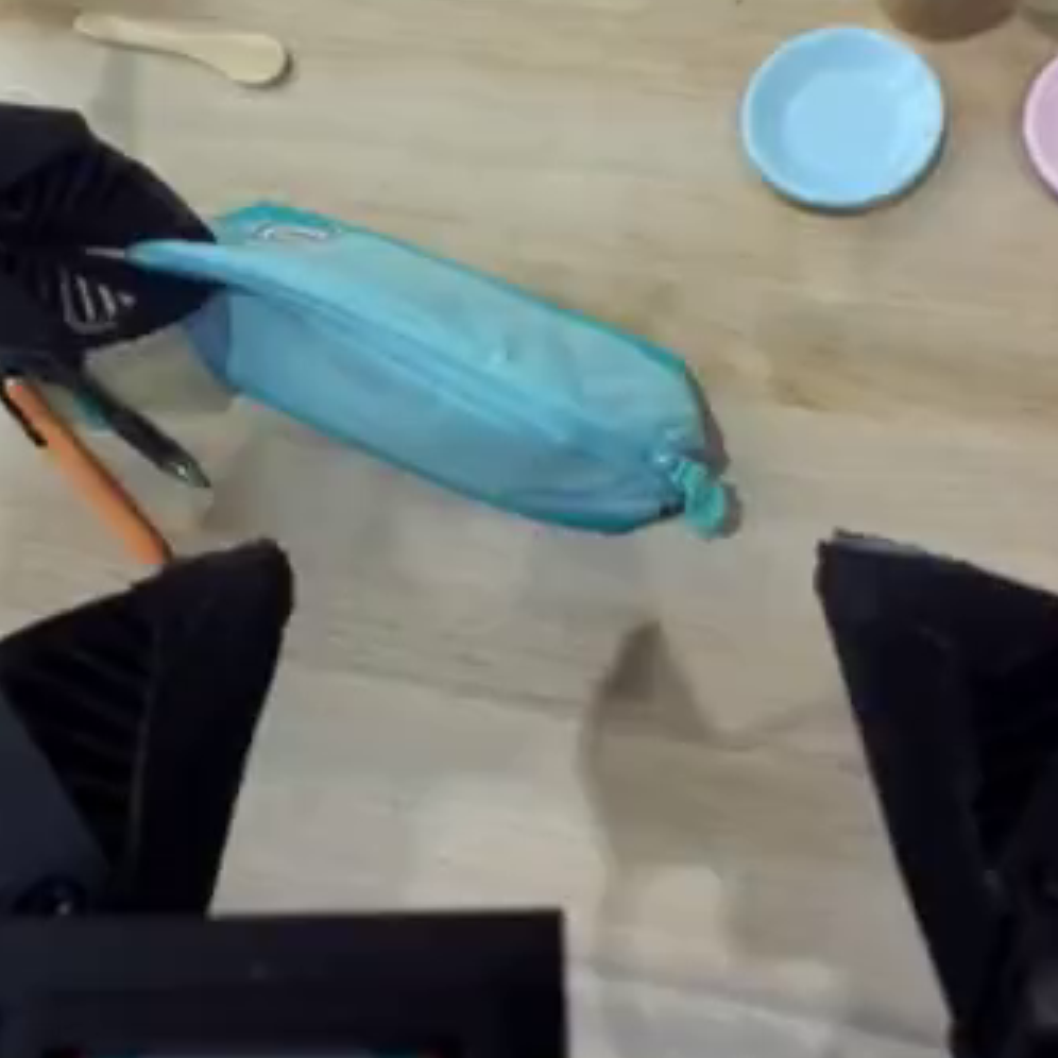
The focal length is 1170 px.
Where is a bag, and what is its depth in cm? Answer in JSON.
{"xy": [473, 384], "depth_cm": 39.0}
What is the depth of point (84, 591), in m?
0.498
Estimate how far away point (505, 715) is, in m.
0.459
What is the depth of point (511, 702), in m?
0.459
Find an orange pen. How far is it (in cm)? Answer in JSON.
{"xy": [55, 438], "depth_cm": 50.8}
